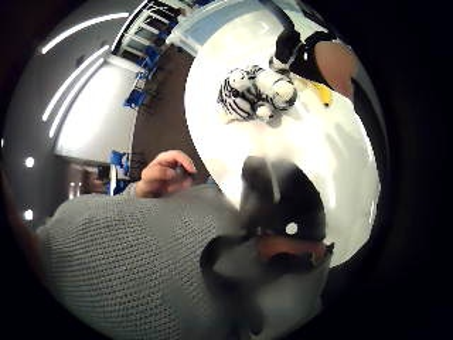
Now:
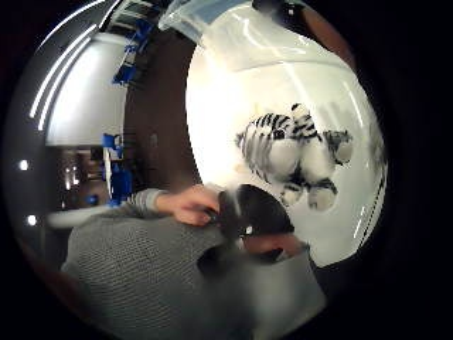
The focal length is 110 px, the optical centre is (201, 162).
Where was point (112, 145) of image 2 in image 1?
[119, 163]
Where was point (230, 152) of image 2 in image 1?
[215, 116]
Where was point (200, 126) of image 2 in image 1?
[195, 109]
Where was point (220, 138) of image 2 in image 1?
[208, 110]
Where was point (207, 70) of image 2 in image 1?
[200, 75]
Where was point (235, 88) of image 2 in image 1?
[218, 80]
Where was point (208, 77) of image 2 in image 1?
[201, 79]
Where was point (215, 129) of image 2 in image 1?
[205, 107]
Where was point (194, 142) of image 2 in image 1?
[190, 120]
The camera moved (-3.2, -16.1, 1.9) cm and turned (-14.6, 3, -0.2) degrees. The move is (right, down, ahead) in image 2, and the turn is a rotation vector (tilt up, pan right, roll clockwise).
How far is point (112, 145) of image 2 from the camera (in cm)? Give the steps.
In image 1: (119, 163)
Lens distortion: too large to triangulate
Depth by eye ≈ 210.1 cm
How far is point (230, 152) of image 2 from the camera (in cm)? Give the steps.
In image 1: (215, 116)
Lens distortion: small
With the camera's turn undone = (215, 116) rotated by (14.6, -3, 0.2) degrees = (211, 79)
Parallax in y = 79 - 152 = -73 px
Pixels from centre = 79 - 162 = -83 px
Depth = (focal length · move down - pixels from centre · move ahead) / parallax = (110 · (-16.1) - (-83) · 1.9) / (-73) = (-1771 - (-157.7)) / (-73) = -1613.3 / (-73) = 22.1 cm
